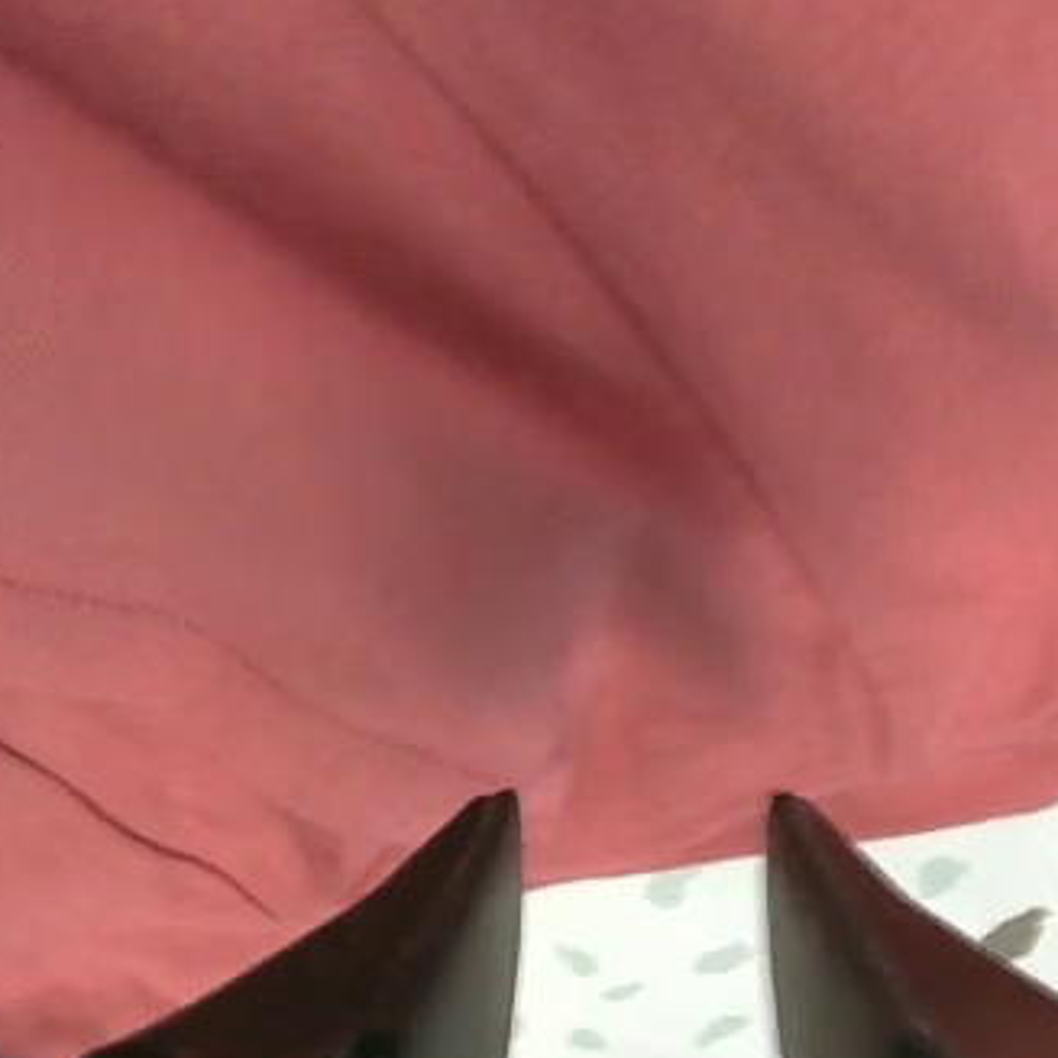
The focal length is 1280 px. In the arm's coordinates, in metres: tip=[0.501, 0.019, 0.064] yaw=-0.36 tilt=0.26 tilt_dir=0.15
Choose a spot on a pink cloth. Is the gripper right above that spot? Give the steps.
Pink cloth: pixel (253, 363)
Going straight down, the gripper lands at: (583, 623)
Offset right in the picture: about -0.035 m
Offset up in the picture: about 0.041 m
Picture right, in the arm's axes = (cos(yaw), sin(yaw)) = (cos(-0.36), sin(-0.36)) = (0.936, -0.352)
Picture up, in the arm's axes = (-sin(yaw), cos(yaw)) = (0.352, 0.936)
Move = offset right * picture right + offset up * picture up = -0.035 * (0.936, -0.352) + 0.041 * (0.352, 0.936) = (-0.018, 0.051) m
New position = tip + move = (0.501, 0.019) + (-0.018, 0.051) = (0.483, 0.070) m
Length of the move = sqrt((-0.018)^2 + 0.051^2) = 0.054 m
Lined up (within 0.02 m)? 0.054 >= 0.02, so no
